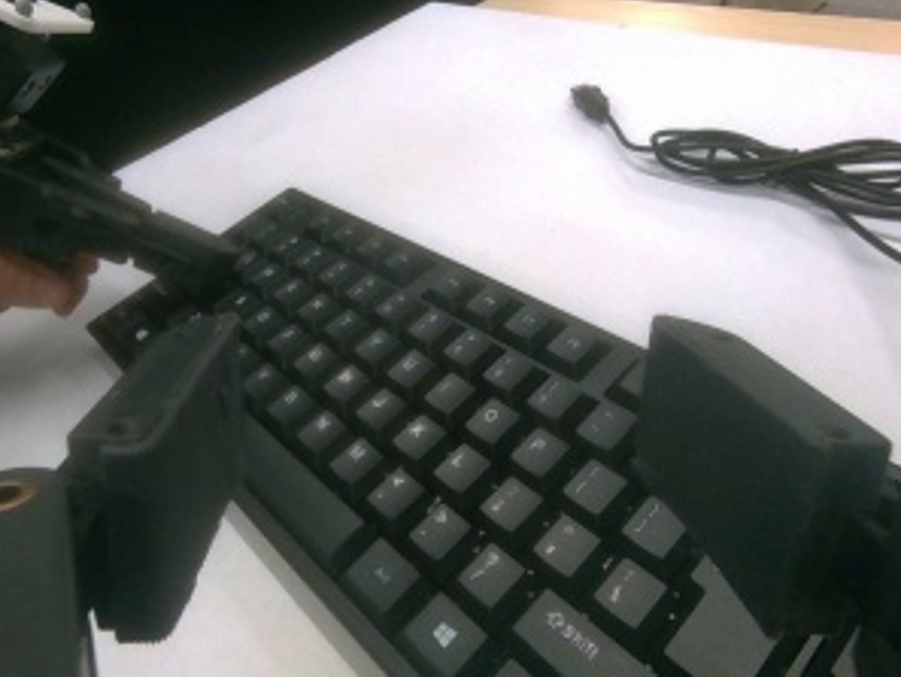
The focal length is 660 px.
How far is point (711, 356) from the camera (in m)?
0.086
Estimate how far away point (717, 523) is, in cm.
8.4
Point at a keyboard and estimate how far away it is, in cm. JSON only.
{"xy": [447, 502], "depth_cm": 19.6}
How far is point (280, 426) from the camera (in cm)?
23.0
